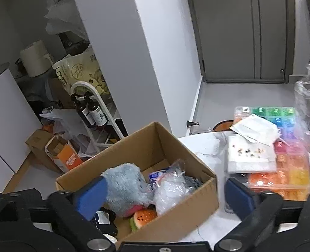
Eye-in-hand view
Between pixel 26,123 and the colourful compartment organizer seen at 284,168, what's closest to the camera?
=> colourful compartment organizer seen at 284,168
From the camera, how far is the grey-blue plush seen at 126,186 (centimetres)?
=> 31.0
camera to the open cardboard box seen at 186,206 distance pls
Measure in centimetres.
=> 26.3
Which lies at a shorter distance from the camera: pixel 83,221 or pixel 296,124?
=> pixel 83,221
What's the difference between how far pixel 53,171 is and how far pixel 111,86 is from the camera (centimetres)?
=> 51.5
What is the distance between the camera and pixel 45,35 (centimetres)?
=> 175.8
